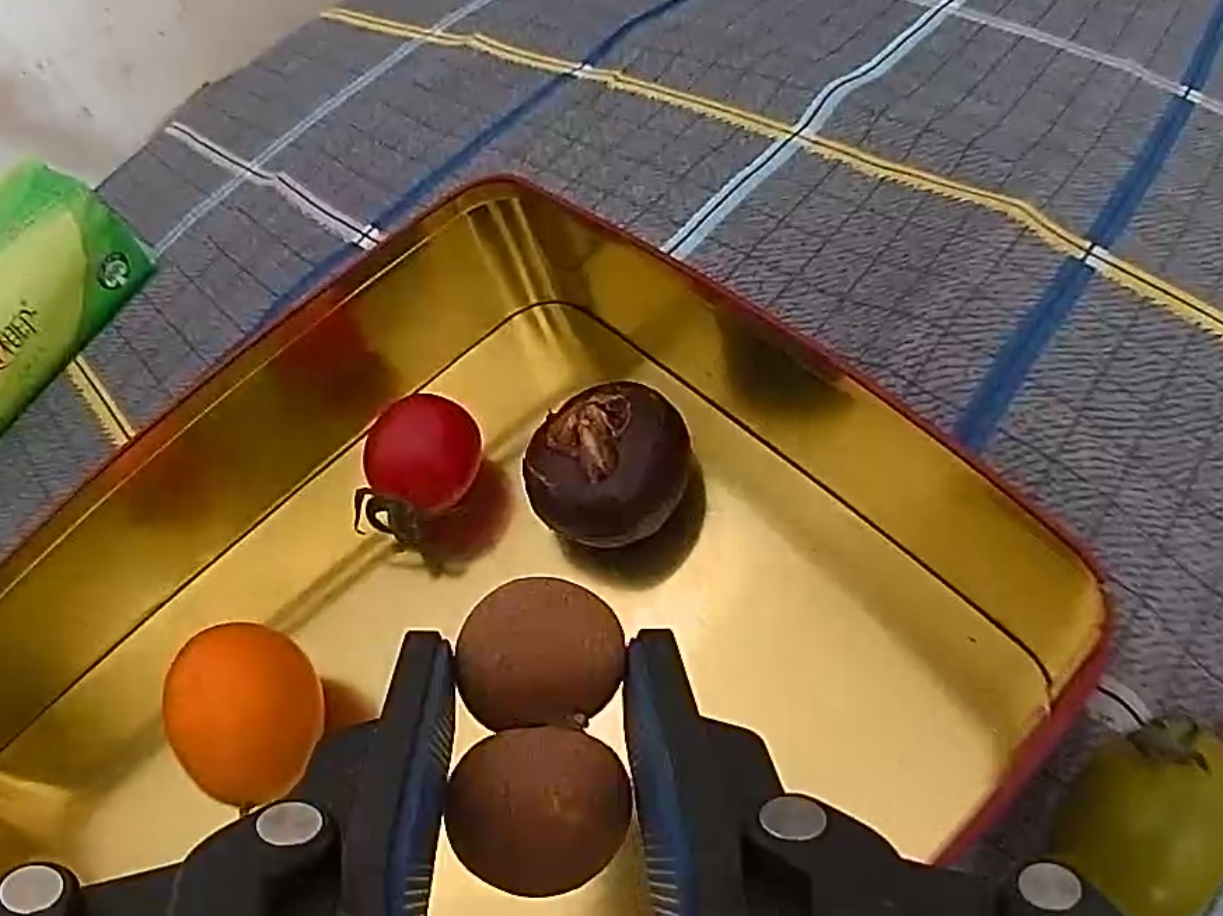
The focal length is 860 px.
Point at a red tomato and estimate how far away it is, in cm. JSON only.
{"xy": [419, 455], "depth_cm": 19.7}
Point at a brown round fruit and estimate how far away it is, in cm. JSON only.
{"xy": [537, 797], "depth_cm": 10.1}
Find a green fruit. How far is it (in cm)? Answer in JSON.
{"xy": [1152, 822], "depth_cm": 9.8}
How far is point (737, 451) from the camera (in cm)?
19.7
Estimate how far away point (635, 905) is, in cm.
14.8
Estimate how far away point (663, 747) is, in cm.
9.3
